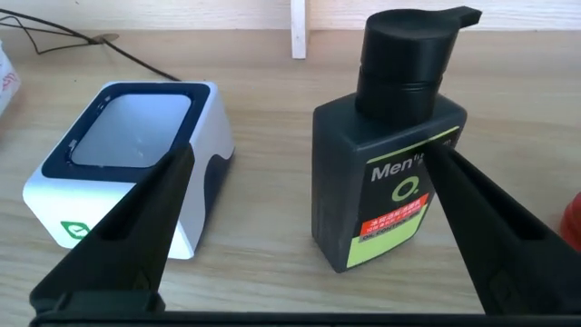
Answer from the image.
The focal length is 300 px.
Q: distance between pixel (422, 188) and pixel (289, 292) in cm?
9.1 cm
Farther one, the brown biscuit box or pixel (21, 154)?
brown biscuit box not visible
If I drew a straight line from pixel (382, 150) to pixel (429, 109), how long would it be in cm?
2.6 cm
